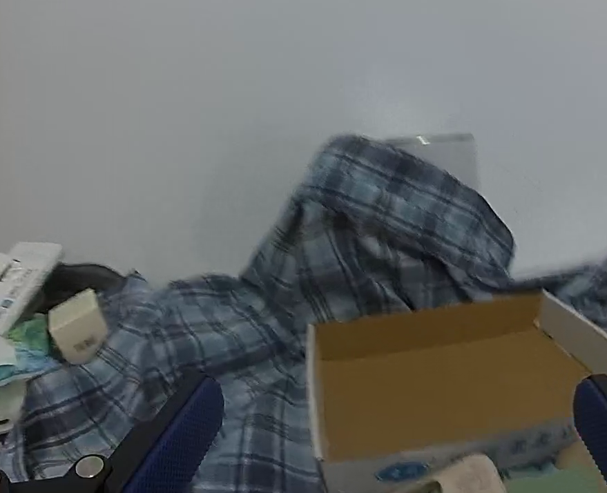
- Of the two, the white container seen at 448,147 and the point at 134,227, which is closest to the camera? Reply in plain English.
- Of the white container seen at 448,147 and the point at 134,227, the camera is closer to the white container seen at 448,147.
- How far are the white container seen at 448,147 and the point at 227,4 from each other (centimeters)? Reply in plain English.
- Taking depth into account, the white container seen at 448,147 and the point at 227,4 are 33.7 centimeters apart.
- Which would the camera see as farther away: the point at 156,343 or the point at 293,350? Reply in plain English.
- Between the point at 156,343 and the point at 293,350, the one lying at greater depth is the point at 293,350.
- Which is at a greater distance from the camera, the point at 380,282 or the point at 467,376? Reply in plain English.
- In terms of distance to the camera, between the point at 380,282 and the point at 467,376 the larger belongs to the point at 380,282.
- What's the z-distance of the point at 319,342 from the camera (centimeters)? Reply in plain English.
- Looking through the camera, the point at 319,342 is about 39.5 centimeters away.
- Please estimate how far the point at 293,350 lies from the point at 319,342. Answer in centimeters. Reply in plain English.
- Measured in 3D, the distance from the point at 293,350 to the point at 319,342 is 4.4 centimeters.
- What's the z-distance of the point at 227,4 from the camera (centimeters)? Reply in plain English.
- The depth of the point at 227,4 is 47.8 centimeters.
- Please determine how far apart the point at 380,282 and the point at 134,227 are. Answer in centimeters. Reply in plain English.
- A straight line from the point at 380,282 to the point at 134,227 would be 34.7 centimeters long.
